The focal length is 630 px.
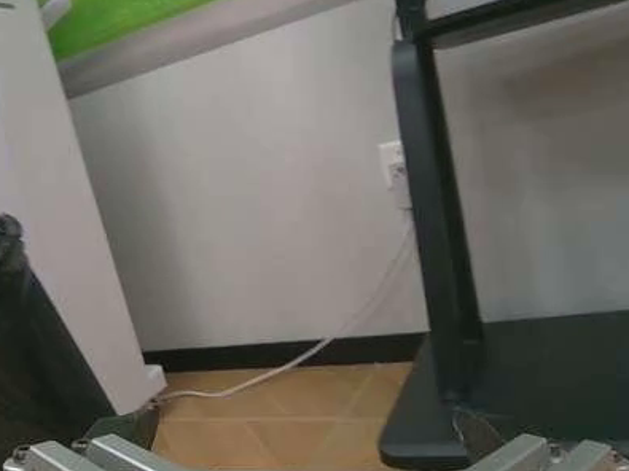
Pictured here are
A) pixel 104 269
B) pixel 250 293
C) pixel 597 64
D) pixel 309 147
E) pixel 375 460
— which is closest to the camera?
pixel 375 460

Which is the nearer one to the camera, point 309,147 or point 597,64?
point 597,64

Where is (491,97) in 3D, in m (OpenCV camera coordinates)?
(0.295, -0.229, 1.083)

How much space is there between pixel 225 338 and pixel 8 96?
2.269 feet

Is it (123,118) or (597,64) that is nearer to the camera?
(597,64)

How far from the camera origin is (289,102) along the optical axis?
4.008 ft

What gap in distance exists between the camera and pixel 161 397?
1.344 m

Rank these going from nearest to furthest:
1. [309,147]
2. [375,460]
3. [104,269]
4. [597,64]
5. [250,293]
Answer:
[375,460]
[597,64]
[104,269]
[309,147]
[250,293]

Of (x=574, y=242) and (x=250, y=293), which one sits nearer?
(x=574, y=242)

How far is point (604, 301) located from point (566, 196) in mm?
193

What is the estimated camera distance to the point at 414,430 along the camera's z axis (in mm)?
818

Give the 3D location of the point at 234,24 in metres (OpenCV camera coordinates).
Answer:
(-0.155, -0.405, 1.223)

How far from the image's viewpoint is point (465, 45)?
1.076m

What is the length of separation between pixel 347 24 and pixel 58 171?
57.3 cm

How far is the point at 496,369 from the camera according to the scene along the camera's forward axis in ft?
3.100

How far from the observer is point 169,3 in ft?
4.146

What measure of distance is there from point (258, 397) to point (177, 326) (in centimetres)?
31.8

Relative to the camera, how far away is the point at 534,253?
111.6cm

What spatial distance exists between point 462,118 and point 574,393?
50.3 centimetres

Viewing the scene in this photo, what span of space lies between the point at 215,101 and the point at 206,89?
0.100 feet

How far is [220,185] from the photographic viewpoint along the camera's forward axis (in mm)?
1323

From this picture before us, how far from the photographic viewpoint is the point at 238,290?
137.2cm

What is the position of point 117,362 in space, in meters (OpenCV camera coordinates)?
(-0.368, 0.237, 1.132)
